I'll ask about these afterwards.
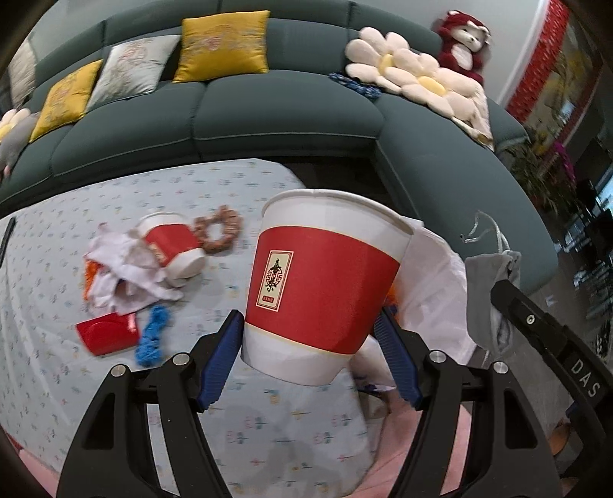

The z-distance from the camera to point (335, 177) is 1.108 m.
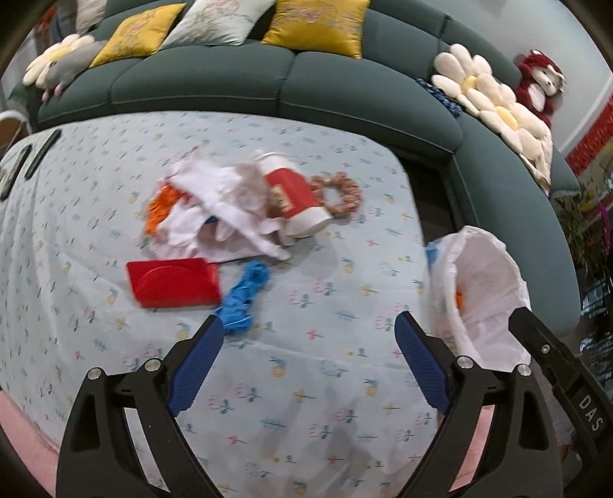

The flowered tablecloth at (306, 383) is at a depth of 0.198 m.
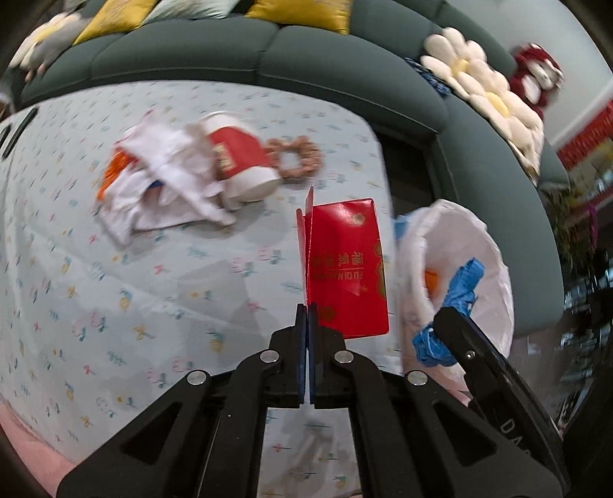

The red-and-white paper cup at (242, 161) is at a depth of 0.189 m.
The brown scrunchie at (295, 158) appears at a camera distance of 0.280 m.
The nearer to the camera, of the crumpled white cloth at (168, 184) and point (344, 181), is the crumpled white cloth at (168, 184).
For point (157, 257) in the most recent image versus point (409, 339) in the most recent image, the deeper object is point (409, 339) in the most recent image.
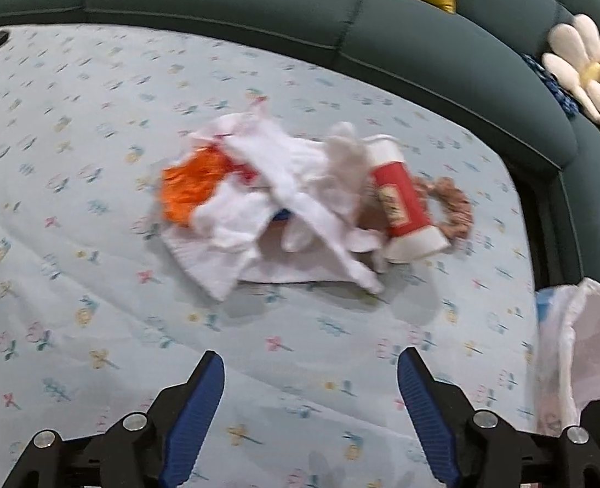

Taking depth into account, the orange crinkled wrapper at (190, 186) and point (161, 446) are 0.192 m apart.
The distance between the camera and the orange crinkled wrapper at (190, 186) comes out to 0.231 m.
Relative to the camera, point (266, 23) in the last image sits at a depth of 0.635 m.
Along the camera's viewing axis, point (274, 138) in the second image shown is 0.345 m out.
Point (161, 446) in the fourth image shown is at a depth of 0.066 m.
